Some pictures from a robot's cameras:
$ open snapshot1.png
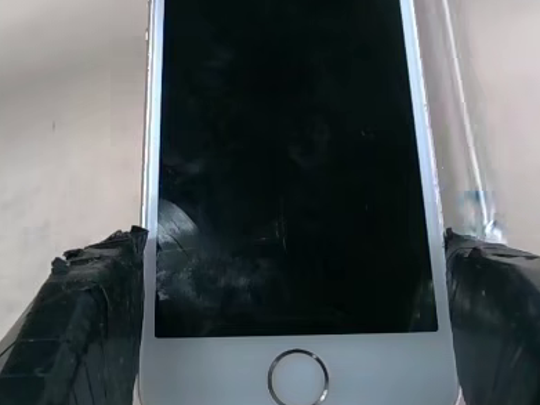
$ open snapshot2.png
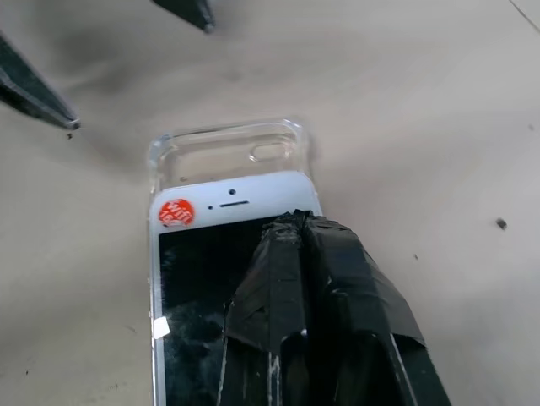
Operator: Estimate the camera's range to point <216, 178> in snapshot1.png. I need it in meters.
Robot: The camera is 0.108 metres from point <216, 178> in snapshot1.png.
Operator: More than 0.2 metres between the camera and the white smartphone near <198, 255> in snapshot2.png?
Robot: no
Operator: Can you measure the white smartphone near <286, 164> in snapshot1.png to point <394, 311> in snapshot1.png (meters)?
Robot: About 0.035 metres.
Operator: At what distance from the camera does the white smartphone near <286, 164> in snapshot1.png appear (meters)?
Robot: 0.109 metres or so.
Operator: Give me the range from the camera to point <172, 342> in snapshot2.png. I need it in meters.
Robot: 0.098 metres, roughly.
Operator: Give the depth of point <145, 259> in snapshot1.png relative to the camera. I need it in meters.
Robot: Close to 0.104 metres.
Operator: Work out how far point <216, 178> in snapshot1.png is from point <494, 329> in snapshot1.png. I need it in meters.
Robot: The distance is about 0.056 metres.
